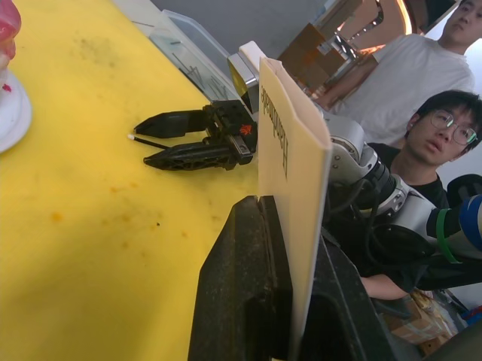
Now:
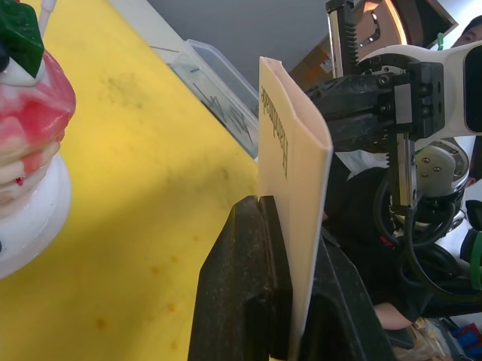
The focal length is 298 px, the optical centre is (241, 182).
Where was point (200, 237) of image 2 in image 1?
[165, 174]
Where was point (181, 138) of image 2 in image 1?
[153, 95]
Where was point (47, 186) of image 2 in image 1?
[8, 108]
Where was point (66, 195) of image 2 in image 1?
[27, 118]
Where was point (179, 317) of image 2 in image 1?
[136, 230]
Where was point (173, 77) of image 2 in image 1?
[151, 45]
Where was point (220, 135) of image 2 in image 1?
[196, 98]
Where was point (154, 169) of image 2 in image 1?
[122, 116]
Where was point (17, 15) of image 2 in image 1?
out of view
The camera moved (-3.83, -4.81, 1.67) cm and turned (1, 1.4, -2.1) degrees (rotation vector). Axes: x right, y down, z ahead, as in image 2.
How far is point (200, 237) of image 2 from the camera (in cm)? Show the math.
Same point in image 1: (165, 174)
Lens distortion: small
Corrected for the turn = (165, 174) rotated by (-1, -1.4, 2.1) degrees = (157, 176)
Disparity in y = 176 - 237 = -61 px
Pixels from centre = 176 - 182 = -6 px
Depth = (focal length · move down - pixels from centre · move ahead) / disparity = (298 · (-4.81) - (-6) · 1.67) / (-61) = (-1433.38 - (-10.02)) / (-61) = -1423.36 / (-61) = 23.3 cm
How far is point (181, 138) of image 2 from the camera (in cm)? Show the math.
Same point in image 1: (153, 95)
Lens distortion: small
Corrected for the turn = (153, 95) rotated by (-1, -1.4, 2.1) degrees = (149, 97)
Disparity in y = 97 - 138 = -41 px
Pixels from centre = 97 - 182 = -85 px
Depth = (focal length · move down - pixels from centre · move ahead) / disparity = (298 · (-4.81) - (-85) · 1.67) / (-41) = (-1433.38 - (-141.95)) / (-41) = -1291.43 / (-41) = 31.5 cm
